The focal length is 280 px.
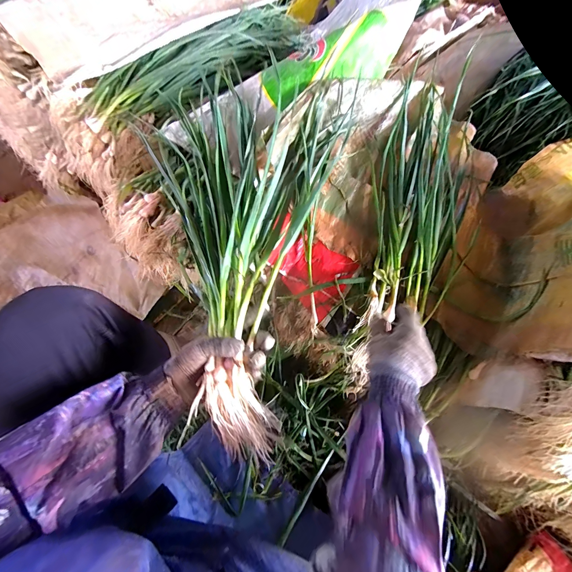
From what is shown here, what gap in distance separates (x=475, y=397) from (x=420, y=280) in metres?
0.227

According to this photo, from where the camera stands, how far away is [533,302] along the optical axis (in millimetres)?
505

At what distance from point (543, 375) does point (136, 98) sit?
934 mm

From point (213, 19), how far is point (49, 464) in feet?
2.886

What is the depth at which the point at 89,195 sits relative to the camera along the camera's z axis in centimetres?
85.8

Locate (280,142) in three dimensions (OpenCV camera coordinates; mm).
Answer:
(-9, -254, 495)

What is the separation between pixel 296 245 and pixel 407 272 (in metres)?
0.199

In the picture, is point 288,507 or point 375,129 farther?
point 375,129

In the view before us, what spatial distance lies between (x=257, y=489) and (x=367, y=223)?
0.524 meters

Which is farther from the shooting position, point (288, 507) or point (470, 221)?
point (470, 221)

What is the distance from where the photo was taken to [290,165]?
50.0 centimetres

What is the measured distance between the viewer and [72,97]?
588 mm

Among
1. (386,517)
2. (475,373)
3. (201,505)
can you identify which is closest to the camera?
(386,517)

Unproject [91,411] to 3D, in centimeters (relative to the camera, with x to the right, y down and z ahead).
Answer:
(-20.9, 13.4, 30.0)

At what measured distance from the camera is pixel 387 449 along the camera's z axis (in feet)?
0.914

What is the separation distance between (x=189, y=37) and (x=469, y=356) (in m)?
0.879

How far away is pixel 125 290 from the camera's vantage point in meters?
0.790

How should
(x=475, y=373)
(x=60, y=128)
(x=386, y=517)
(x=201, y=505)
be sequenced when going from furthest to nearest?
1. (x=60, y=128)
2. (x=475, y=373)
3. (x=201, y=505)
4. (x=386, y=517)

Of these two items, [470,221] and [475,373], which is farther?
[470,221]

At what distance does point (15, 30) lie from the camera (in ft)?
1.787

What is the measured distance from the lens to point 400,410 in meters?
0.299

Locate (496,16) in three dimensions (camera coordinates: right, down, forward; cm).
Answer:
(76.7, -98.1, 101.7)

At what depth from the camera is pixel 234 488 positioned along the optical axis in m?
0.497
